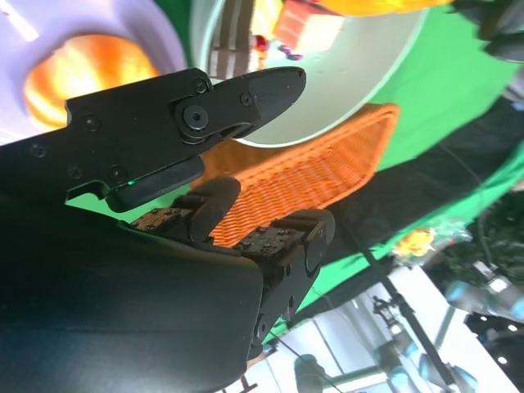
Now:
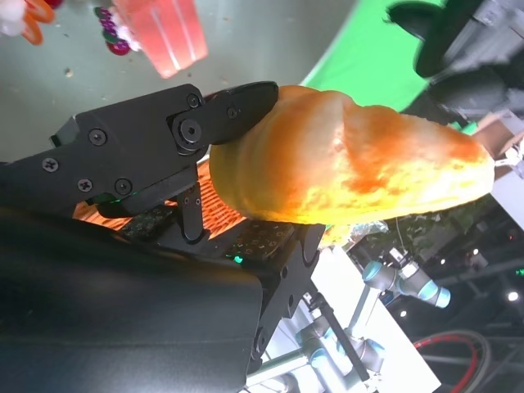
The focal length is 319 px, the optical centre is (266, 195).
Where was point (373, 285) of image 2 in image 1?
[459, 306]
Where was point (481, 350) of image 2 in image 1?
out of view
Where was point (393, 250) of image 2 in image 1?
[479, 264]
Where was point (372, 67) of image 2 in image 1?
[441, 73]
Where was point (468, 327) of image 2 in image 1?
out of view
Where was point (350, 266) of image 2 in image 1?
[431, 288]
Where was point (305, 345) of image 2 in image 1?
[384, 361]
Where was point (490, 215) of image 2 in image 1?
out of view
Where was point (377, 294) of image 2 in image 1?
[463, 317]
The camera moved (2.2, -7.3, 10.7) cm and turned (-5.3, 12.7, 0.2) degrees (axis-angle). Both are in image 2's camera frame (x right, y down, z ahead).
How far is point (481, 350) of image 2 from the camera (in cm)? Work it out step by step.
Match in image 1: out of view, so can't triangulate
Estimated depth: about 402.5 cm
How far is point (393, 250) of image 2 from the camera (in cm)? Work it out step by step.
Match in image 1: (479, 264)
Lens distortion: small
Corrected for the turn = (479, 264) rotated by (5.3, -12.7, -0.2) degrees = (387, 227)
Shift in y = 227 - 250 = -23 px
Pixels from centre = 227 - 195 = 32 px
Depth = (focal length * move down - pixels from centre * move ahead) / shift = (319 * (-7.3) - 32 * 10.7) / (-23) = (-2328.7 - 342.4) / (-23) = -2671.1 / (-23) = 116.1 cm
